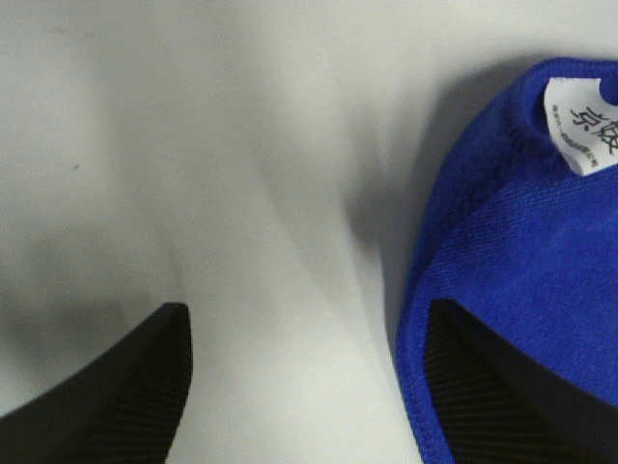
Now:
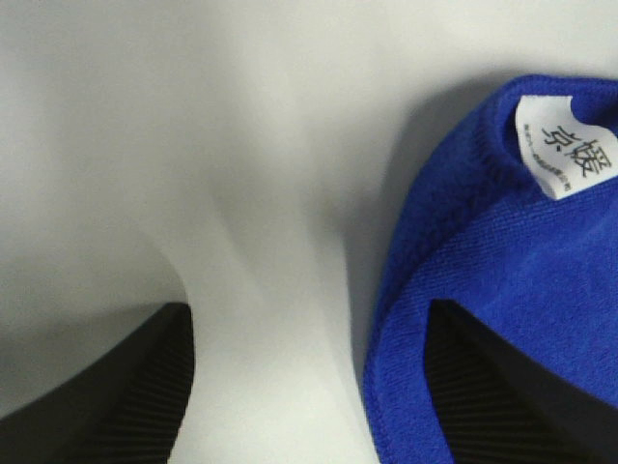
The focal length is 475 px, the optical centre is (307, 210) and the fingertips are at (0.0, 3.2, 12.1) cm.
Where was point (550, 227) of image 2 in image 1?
[578, 204]
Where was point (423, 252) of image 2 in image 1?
[453, 223]
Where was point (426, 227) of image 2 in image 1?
[456, 198]
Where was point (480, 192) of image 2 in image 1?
[507, 163]
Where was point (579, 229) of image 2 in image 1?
[607, 207]
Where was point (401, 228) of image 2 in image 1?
[433, 201]
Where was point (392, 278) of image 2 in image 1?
[423, 248]
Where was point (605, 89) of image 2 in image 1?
out of view
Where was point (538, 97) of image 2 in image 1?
[566, 79]
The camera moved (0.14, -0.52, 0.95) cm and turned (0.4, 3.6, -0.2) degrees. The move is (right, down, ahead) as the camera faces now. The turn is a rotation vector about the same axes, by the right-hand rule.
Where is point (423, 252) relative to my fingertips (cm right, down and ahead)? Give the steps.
Same point in image 1: (453, 223)
Lens distortion: small
Without the rotation = (453, 223) rotated by (-0.4, -3.6, 0.2) degrees = (421, 227)
Shift in y = 227 - 252 = -25 px
Pixels from centre = 227 - 210 = 17 px
Depth = (focal length · move down - pixels from centre · move ahead) / shift = (475 · (-0.52) - 17 · 0.95) / (-25) = (-247 - 16.15) / (-25) = -263.15 / (-25) = 10.5 cm
Right of the camera = (x - centre x) · depth / focal length = (423 - 307) · 10.5 / 475 = 2.6 cm
Down from the camera = (y - centre y) · depth / focal length = (252 - 210) · 10.5 / 475 = 0.9 cm
From the fingertips = (right, down, depth) - fingertips = (2.6, 0.9, 10.5) - (0.0, 3.2, 12.1) = (2.6, -2.3, -1.6) cm
Would closing now pinch that exact spot? no
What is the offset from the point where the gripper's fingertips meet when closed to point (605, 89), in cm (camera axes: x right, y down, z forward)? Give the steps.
Same point in image 1: out of view, so can't triangulate
Depth ≈ 14.4 cm
Right of the camera ≈ 8.9 cm
Down from the camera ≈ -3.6 cm
From the fingertips = (right, down, depth) - fingertips = (8.9, -3.6, 14.4) - (0.0, 3.2, 12.1) = (8.9, -6.8, 2.3) cm
Would closing now pinch that exact spot? no
